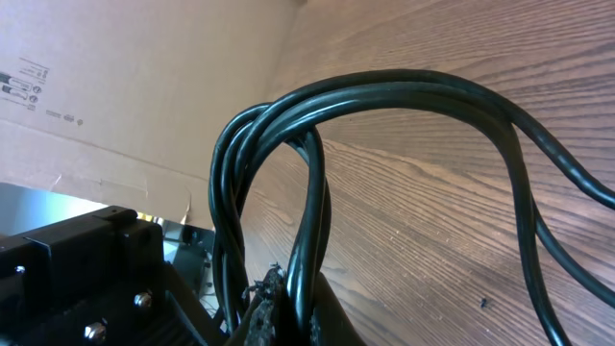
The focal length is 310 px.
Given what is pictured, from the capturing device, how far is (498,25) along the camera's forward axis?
0.318 meters

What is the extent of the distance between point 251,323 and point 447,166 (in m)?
0.307

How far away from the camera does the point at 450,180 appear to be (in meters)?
0.314

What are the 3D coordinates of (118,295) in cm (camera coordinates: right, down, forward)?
(-7.8, 5.2, 13.0)

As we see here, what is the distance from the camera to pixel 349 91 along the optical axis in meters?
0.092

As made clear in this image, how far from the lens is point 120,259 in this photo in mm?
141

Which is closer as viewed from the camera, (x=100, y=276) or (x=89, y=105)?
(x=100, y=276)

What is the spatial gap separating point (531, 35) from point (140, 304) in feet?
1.201

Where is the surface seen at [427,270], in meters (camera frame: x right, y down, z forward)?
(0.120, 0.098, 0.307)

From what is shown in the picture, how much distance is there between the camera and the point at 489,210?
27.0 cm

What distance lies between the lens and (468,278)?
0.269 meters

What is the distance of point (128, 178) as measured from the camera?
866mm

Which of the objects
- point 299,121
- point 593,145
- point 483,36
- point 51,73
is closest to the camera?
point 299,121

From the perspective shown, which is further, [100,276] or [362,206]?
[362,206]

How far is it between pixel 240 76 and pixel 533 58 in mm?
789

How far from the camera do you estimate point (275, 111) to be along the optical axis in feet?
0.334

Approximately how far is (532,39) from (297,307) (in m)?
0.333

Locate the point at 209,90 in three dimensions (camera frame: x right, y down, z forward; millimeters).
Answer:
(-277, -235, 904)

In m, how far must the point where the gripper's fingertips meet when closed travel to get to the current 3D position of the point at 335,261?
0.353

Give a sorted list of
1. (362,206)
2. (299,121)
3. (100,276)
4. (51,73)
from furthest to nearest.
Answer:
1. (51,73)
2. (362,206)
3. (100,276)
4. (299,121)

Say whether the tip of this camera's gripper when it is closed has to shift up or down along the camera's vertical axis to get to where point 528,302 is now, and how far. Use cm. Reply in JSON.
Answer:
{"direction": "down", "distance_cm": 6.1}

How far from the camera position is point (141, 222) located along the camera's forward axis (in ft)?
0.499

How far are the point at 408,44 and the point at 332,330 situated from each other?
453mm

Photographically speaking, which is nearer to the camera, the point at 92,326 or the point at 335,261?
the point at 92,326

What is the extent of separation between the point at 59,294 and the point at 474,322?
280 millimetres

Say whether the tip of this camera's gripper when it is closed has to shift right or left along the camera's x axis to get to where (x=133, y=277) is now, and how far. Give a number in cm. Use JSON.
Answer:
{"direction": "left", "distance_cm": 7.7}

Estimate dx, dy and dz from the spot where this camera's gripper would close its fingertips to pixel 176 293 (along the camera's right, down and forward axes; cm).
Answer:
(-5.8, 2.1, 4.6)
